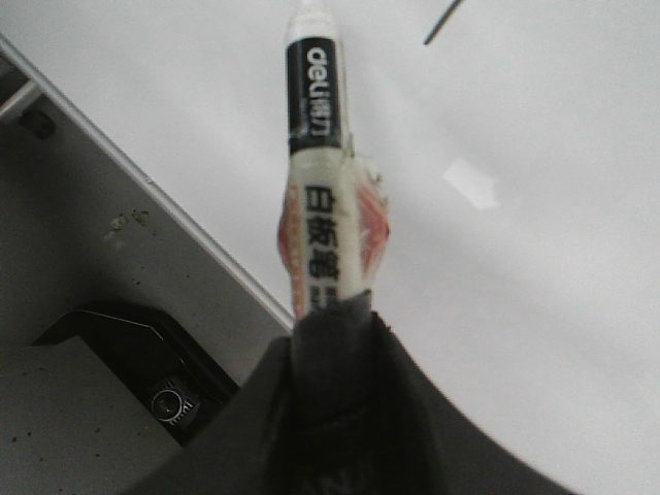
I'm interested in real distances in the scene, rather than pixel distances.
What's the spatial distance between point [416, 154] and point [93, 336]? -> 829mm
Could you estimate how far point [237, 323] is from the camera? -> 1038mm
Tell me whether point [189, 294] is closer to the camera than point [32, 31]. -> no
